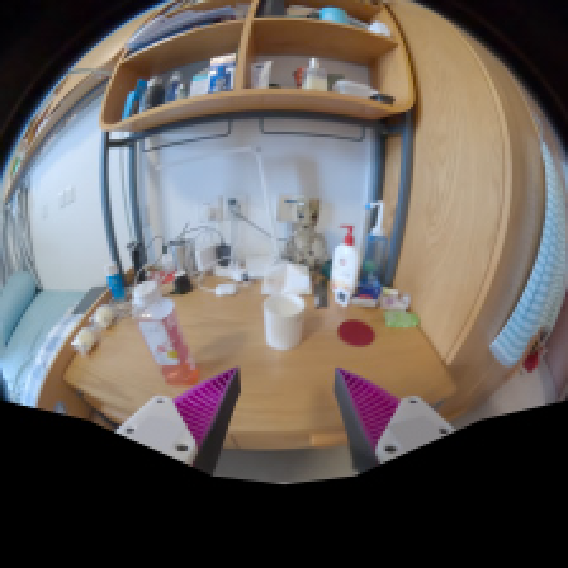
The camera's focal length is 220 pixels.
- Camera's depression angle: 31°
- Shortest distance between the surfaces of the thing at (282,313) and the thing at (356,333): 8.5 centimeters
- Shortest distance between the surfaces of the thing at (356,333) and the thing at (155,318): 29.3 centimeters
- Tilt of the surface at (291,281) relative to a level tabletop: 69°
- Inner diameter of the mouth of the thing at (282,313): 7.0 centimeters
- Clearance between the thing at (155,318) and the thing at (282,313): 14.4 centimeters
